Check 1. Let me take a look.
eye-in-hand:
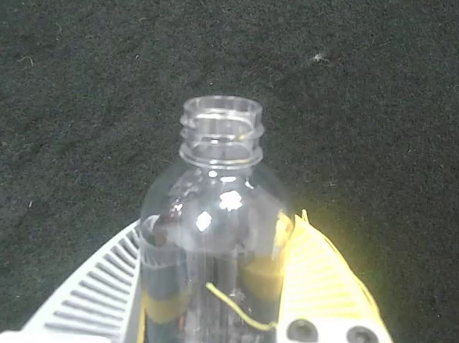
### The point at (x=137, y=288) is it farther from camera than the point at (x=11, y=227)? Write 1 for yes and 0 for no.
0

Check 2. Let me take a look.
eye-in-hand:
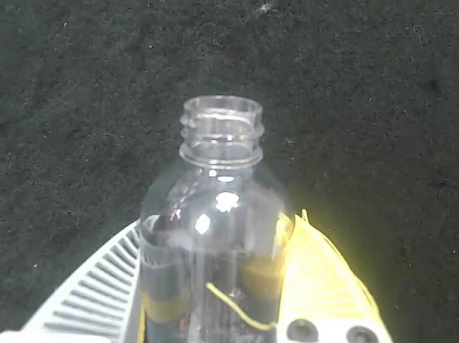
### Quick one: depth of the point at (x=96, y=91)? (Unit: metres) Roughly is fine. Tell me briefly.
The depth is 0.18 metres.

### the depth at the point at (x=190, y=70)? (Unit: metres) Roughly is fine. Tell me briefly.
0.20 metres.

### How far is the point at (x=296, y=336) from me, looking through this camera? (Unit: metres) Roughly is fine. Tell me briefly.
Around 0.08 metres.

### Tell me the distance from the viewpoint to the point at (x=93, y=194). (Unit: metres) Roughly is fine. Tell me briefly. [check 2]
Maybe 0.17 metres.

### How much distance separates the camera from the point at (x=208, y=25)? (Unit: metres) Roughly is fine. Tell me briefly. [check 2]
Roughly 0.21 metres.

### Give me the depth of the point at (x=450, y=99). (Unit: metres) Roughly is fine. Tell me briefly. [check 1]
The camera is 0.25 metres from the point at (x=450, y=99).

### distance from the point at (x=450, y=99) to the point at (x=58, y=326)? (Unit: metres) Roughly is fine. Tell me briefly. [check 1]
Just about 0.27 metres.

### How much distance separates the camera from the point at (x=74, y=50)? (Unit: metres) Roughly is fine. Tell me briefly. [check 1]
Close to 0.20 metres.

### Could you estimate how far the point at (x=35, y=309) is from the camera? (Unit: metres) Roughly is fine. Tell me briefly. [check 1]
I'd estimate 0.16 metres.

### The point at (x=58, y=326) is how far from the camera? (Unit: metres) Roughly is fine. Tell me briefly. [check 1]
I'd say 0.08 metres.

